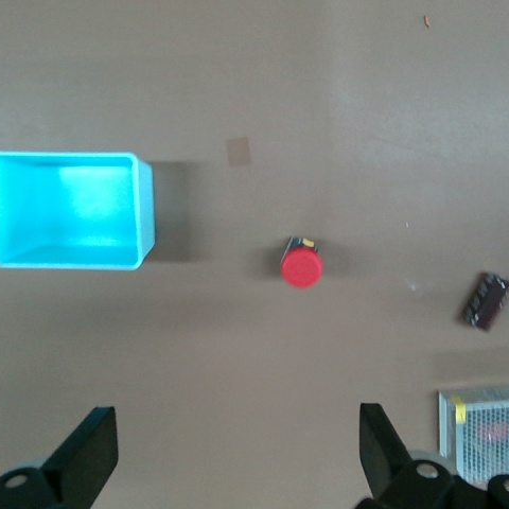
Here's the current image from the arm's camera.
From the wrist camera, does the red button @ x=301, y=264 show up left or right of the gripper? right
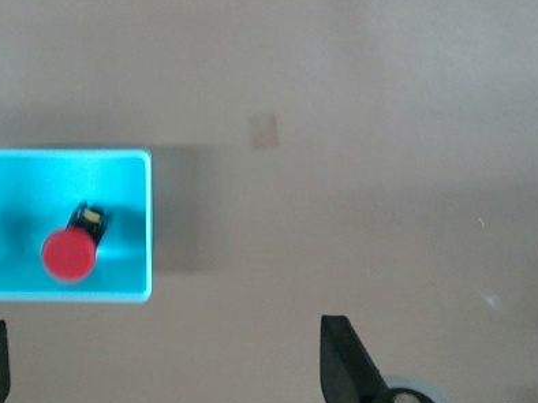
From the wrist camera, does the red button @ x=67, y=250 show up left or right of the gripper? left
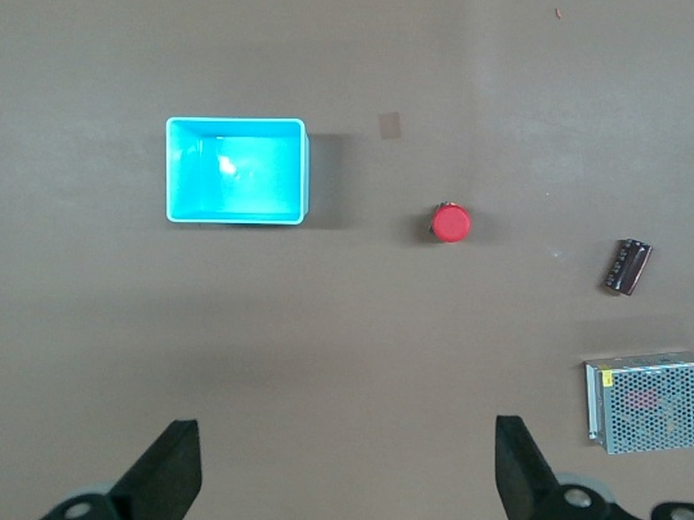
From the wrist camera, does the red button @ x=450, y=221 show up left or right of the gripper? right
